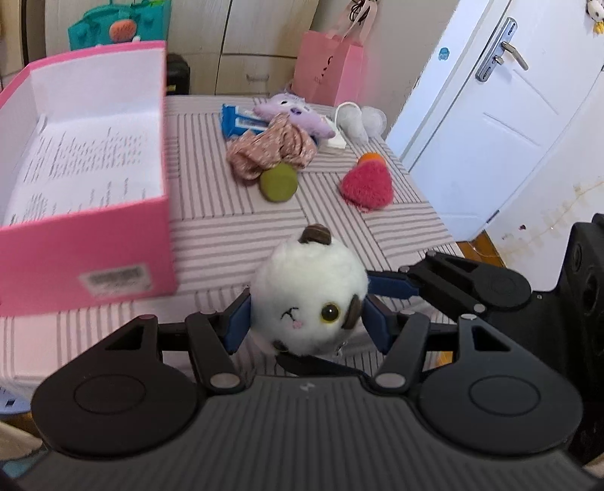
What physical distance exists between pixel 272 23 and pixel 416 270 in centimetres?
110.4

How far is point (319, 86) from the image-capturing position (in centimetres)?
82.5

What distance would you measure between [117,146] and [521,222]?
5.339 ft

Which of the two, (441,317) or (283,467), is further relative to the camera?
(441,317)

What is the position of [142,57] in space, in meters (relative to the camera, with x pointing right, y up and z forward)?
(-0.205, 0.220, 0.260)

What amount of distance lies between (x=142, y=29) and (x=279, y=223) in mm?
765

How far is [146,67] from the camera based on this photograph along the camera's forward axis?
27.3cm

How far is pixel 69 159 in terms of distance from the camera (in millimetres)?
239

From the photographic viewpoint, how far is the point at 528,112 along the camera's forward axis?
703 mm

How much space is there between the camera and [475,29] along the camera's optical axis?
1.472 ft

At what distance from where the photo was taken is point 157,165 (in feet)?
0.907

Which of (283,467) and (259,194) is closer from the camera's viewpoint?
(283,467)

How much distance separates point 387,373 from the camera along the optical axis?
0.061 m

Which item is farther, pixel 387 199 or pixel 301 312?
pixel 387 199

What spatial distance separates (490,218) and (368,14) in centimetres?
120.0

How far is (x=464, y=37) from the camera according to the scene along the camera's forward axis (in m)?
0.470

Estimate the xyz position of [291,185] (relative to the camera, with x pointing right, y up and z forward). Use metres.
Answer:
(-0.014, 0.049, 0.289)

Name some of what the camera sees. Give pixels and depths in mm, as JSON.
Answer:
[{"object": "white door", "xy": [502, 125], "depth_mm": 734}, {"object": "striped cloth", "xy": [234, 230], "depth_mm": 263}, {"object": "round white plush", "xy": [310, 298], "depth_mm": 132}, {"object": "pink box", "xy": [87, 242], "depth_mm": 118}]
